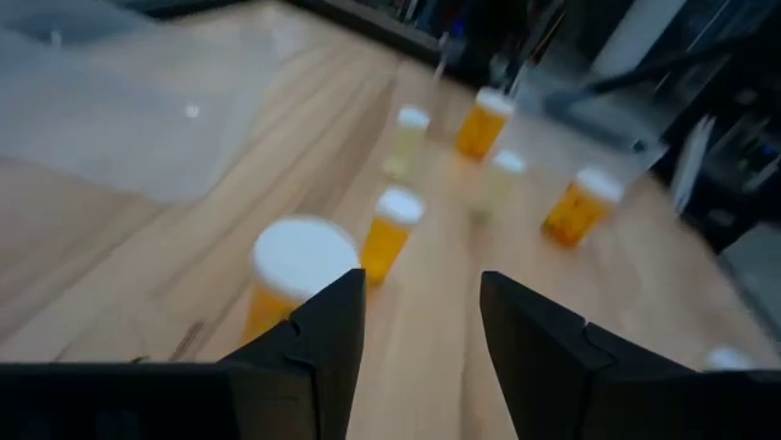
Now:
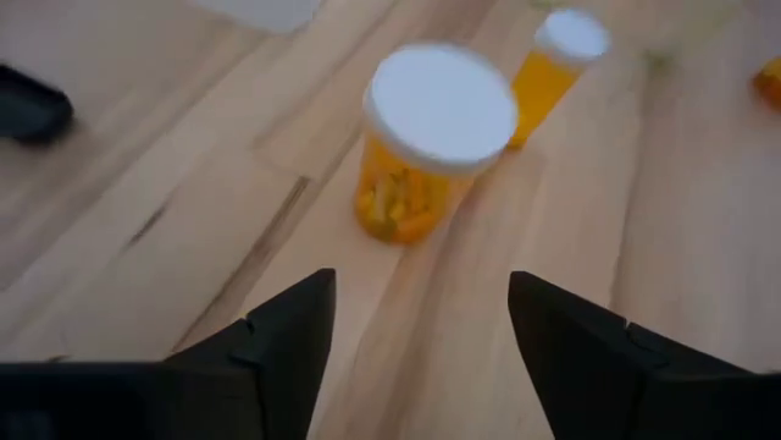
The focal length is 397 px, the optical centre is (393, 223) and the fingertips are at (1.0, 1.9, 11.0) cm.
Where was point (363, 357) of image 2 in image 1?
out of view
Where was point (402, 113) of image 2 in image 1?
[280, 267]
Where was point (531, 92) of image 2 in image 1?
[380, 246]
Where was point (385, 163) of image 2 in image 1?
[270, 305]
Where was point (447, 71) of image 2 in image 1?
[311, 236]
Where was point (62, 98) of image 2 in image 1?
out of view
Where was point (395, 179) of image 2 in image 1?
[279, 315]
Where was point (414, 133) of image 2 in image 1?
[290, 281]
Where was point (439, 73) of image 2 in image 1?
[306, 238]
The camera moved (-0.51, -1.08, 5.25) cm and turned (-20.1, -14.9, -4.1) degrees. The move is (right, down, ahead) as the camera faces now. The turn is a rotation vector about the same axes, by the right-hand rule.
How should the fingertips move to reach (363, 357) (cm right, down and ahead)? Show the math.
In image 1: out of view, so can't triangulate
Estimated depth ≈ 14.8 cm
Right of the camera = (x - centre x) × depth / focal length = (363 - 393) × 14.8 / 397 = -1.1 cm
Down from the camera = (y - centre y) × depth / focal length = (357 - 223) × 14.8 / 397 = 5.0 cm
Offset = (right, down, depth) - fingertips = (-1.1, 5.0, 14.8) - (1.0, 1.9, 11.0) = (-2.1, 3.1, 3.8) cm
Between the fingers? no
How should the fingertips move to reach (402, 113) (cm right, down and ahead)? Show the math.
In image 1: (280, 267)
Lens distortion: small
Corrected for the turn = (280, 267) rotated by (20.1, 14.9, 4.1) degrees = (388, 122)
Shift in x = 388 - 402 = -14 px
Pixels from centre = 388 - 393 = -5 px
Depth = (focal length × move right - pixels from centre × move ahead) / shift = (397 × (-0.51) - (-5) × 5.25) / (-14) = (-202.47 - (-26.25)) / (-14) = -176.22 / (-14) = 12.6 cm
Right of the camera = (x - centre x) × depth / focal length = (402 - 393) × 12.6 / 397 = 0.3 cm
Down from the camera = (y - centre y) × depth / focal length = (113 - 223) × 12.6 / 397 = -3.5 cm
Offset = (right, down, depth) - fingertips = (0.3, -3.5, 12.6) - (1.0, 1.9, 11.0) = (-0.7, -5.4, 1.6) cm
Between the fingers? no
